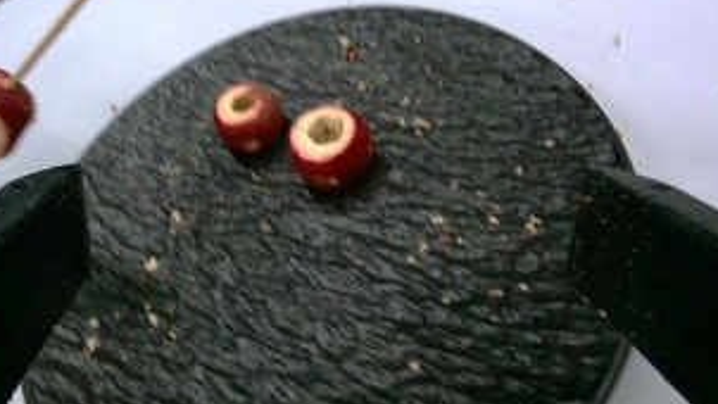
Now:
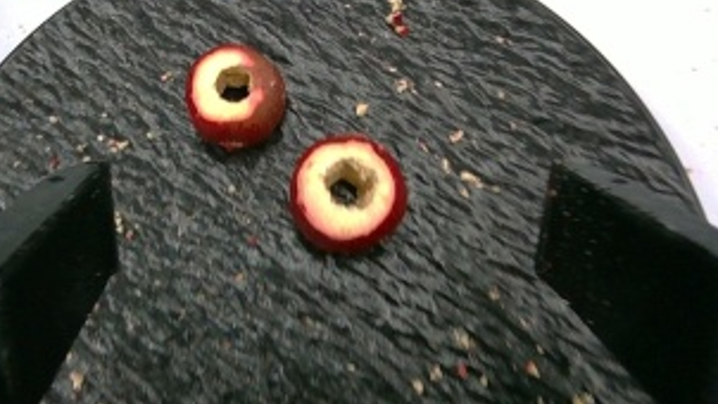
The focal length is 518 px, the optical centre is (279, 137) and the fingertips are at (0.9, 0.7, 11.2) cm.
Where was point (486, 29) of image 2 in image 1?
[407, 38]
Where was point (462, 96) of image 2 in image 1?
[403, 80]
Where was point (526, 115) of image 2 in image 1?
[450, 75]
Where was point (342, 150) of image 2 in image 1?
[316, 112]
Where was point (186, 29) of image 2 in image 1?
[213, 95]
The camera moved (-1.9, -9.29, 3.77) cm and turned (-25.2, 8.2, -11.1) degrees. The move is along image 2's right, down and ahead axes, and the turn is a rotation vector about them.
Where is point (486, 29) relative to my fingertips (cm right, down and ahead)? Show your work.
Same point in image 1: (407, 38)
Lens distortion: small
With the camera's turn undone = (407, 38) rotated by (25.2, -8.2, 11.1) degrees = (391, -204)
Disparity in y = -204 - 29 = -233 px
Pixels from centre = -204 - 137 = -341 px
Depth = (focal length * move down - pixels from centre * move ahead) / disparity = (518 * (-9.29) - (-341) * 3.77) / (-233) = (-4812.22 - (-1285.57)) / (-233) = -3526.65 / (-233) = 15.1 cm
Right of the camera = (x - centre x) * depth / focal length = (486 - 279) * 15.1 / 518 = 6.0 cm
Down from the camera = (y - centre y) * depth / focal length = (29 - 137) * 15.1 / 518 = -3.1 cm
Offset = (right, down, depth) - fingertips = (6.0, -3.1, 15.1) - (0.9, 0.7, 11.2) = (5.1, -3.8, 3.9) cm
Between the fingers? no
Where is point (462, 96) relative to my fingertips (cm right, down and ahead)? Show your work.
Same point in image 1: (403, 80)
Lens distortion: small
With the camera's turn undone = (403, 80) rotated by (25.2, -8.2, 11.1) degrees = (372, -150)
Disparity in y = -150 - 96 = -246 px
Pixels from centre = -150 - 137 = -287 px
Depth = (focal length * move down - pixels from centre * move ahead) / disparity = (518 * (-9.29) - (-287) * 3.77) / (-246) = (-4812.22 - (-1081.99)) / (-246) = -3730.23 / (-246) = 15.2 cm
Right of the camera = (x - centre x) * depth / focal length = (462 - 279) * 15.2 / 518 = 5.4 cm
Down from the camera = (y - centre y) * depth / focal length = (96 - 137) * 15.2 / 518 = -1.2 cm
Offset = (right, down, depth) - fingertips = (5.4, -1.2, 15.2) - (0.9, 0.7, 11.2) = (4.5, -1.9, 4.0) cm
Between the fingers? no
